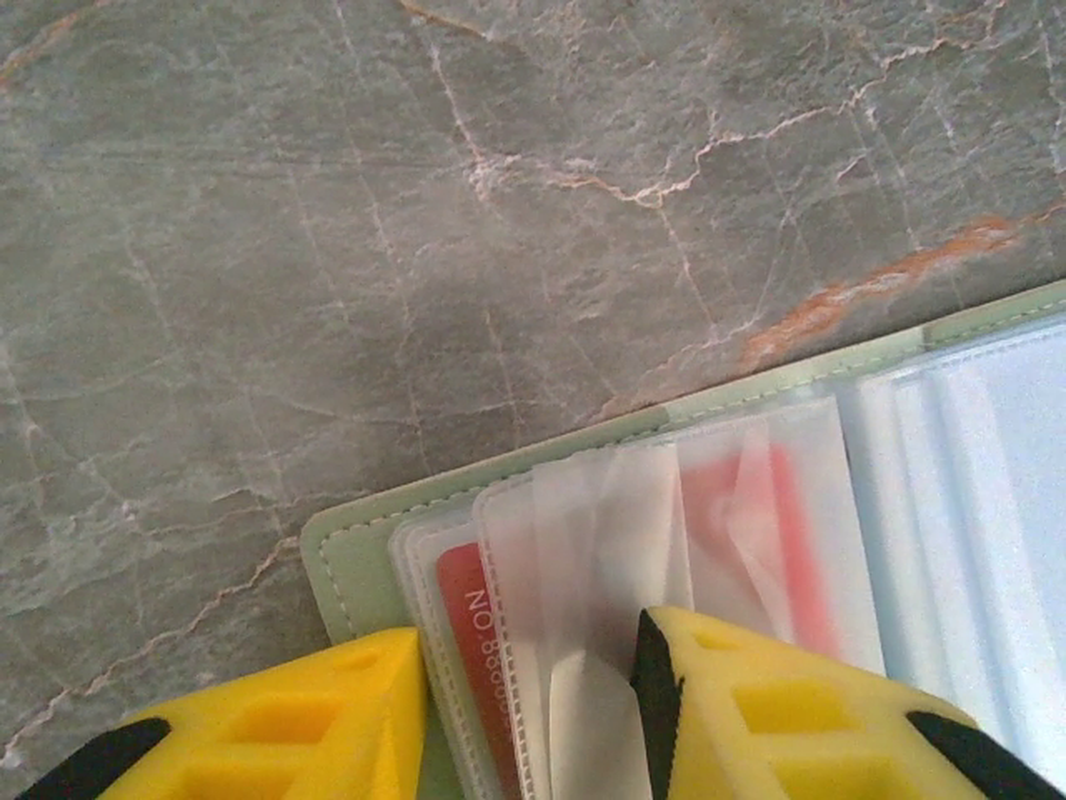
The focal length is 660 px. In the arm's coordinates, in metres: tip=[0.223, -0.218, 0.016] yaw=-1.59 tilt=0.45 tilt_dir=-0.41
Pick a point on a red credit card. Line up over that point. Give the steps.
Red credit card: at (460, 575)
Going straight down, the gripper lands at: (530, 638)
Error right in the picture ≈ -0.010 m
Error up in the picture ≈ 0.009 m
Picture right, in the arm's axes = (cos(yaw), sin(yaw)) = (cos(-1.59), sin(-1.59)) = (-0.019, -1.000)
Picture up, in the arm's axes = (-sin(yaw), cos(yaw)) = (1.000, -0.019)
Move = error right × picture right + error up × picture up = -0.010 × (-0.019, -1.000) + 0.009 × (1.000, -0.019) = (0.009, 0.010) m
New position = tip + move = (0.223, -0.218) + (0.009, 0.010) = (0.232, -0.208) m
Length of the move = √(0.009² + 0.010²) = 0.013 m
Lined up before the move (within 0.02 m)? 0.013 < 0.02, so yes
